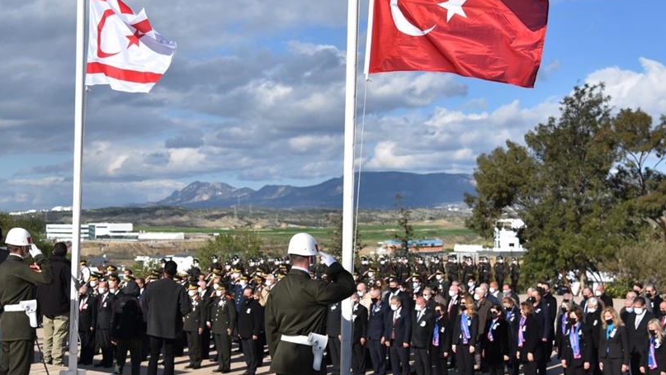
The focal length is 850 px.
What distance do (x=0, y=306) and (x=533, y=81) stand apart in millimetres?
6807

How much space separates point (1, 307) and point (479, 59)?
635 cm

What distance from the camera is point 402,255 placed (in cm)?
5051

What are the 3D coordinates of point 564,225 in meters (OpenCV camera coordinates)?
(12.73, 2.11, 46.50)

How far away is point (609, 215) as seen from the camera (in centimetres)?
4582

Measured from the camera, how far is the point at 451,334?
52.5 feet

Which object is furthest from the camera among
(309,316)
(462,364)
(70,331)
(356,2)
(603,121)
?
(603,121)

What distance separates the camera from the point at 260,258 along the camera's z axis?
51.7m

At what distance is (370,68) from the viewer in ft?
30.5

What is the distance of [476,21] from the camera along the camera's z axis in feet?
30.9

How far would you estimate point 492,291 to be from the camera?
1907cm

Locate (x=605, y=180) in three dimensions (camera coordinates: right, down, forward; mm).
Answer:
(16595, -427, 51582)

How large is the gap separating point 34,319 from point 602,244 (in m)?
38.4

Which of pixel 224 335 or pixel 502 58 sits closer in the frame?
pixel 502 58

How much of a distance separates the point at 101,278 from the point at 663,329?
11532 mm

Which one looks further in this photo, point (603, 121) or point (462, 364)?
point (603, 121)

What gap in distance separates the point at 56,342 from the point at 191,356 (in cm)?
336

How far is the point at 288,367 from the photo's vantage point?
7.23 m

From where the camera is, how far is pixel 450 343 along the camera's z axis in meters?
15.9

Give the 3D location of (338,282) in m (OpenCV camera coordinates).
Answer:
(0.05, 0.79, 7.03)

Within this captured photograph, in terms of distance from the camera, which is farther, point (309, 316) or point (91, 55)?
point (91, 55)

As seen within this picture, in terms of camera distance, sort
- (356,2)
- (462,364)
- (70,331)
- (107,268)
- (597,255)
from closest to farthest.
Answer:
(356,2), (70,331), (462,364), (107,268), (597,255)

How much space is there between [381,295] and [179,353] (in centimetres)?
520
